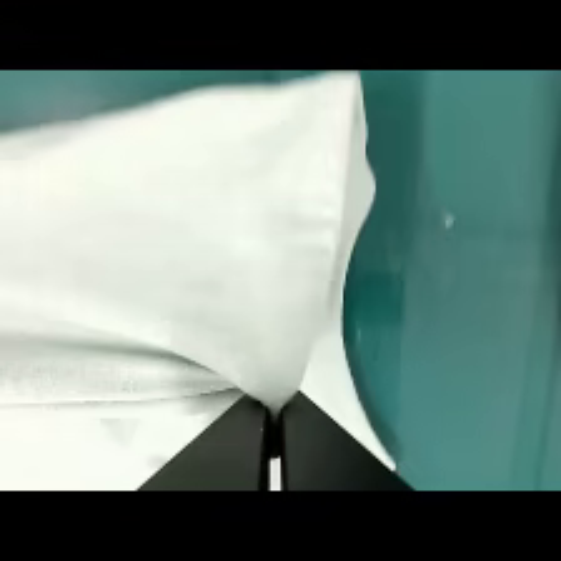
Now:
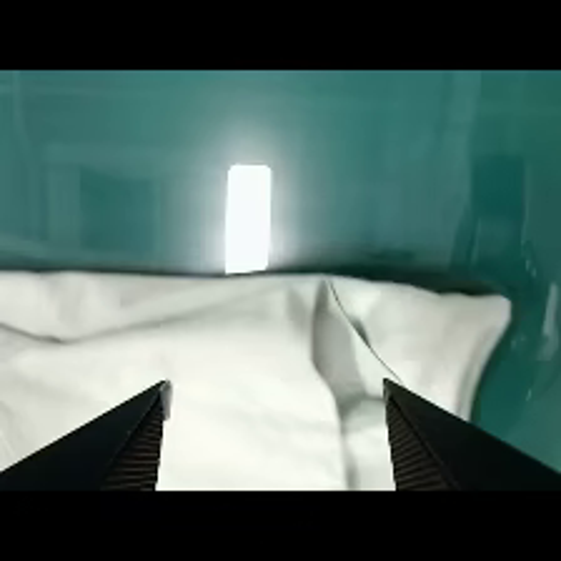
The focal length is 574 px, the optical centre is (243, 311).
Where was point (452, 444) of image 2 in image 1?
on the gripper
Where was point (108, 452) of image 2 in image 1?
on the gripper
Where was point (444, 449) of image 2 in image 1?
on the gripper
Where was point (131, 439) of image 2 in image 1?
on the gripper
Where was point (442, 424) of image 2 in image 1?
on the gripper
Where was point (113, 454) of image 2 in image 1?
on the gripper
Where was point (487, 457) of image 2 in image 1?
on the gripper
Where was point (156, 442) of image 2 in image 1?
on the gripper
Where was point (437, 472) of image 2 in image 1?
on the gripper
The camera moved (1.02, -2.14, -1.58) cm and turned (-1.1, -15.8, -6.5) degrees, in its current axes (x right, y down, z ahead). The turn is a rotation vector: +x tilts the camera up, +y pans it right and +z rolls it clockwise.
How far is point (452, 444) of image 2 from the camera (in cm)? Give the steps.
Match in image 1: it moves with the camera, so can't triangulate
Estimated depth ~ 12.2 cm
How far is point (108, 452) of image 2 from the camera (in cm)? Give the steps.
Match in image 1: it moves with the camera, so can't triangulate
Estimated depth ~ 12.3 cm
